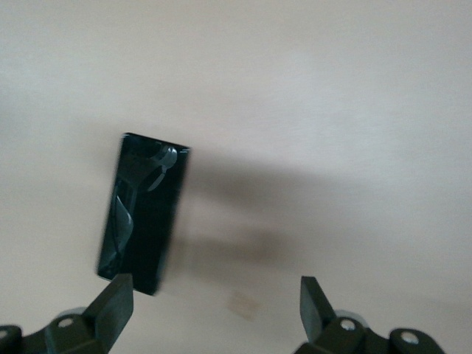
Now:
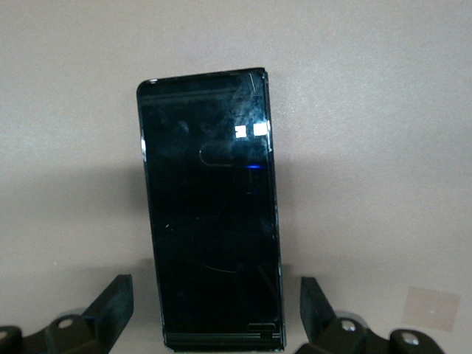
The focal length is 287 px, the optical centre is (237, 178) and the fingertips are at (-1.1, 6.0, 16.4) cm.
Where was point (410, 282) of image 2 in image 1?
[236, 288]
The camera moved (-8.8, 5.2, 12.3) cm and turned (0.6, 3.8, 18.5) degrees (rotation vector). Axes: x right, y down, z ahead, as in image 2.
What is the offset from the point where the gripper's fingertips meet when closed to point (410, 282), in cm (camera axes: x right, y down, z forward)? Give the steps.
Same point in image 1: (236, 288)
Lens distortion: small
Corrected for the turn = (236, 288) rotated by (-0.6, -3.8, -18.5) degrees = (253, 289)
Disparity in x = 253 - 410 = -157 px
Pixels from centre = 253 - 237 = 16 px
Depth = (focal length * move right - pixels from centre * move ahead) / disparity = (287 * (-8.8) - 16 * 12.3) / (-157) = (-2525.6 - 196.8) / (-157) = -2722.4 / (-157) = 17.3 cm
Right of the camera = (x - centre x) * depth / focal length = (410 - 237) * 17.3 / 287 = 10.4 cm
Down from the camera = (y - centre y) * depth / focal length = (282 - 178) * 17.3 / 287 = 6.3 cm
From the fingertips = (right, down, depth) - fingertips = (10.4, 6.3, 17.3) - (-1.1, 6.0, 16.4) = (11.5, 0.3, 0.9) cm
Between the fingers? no
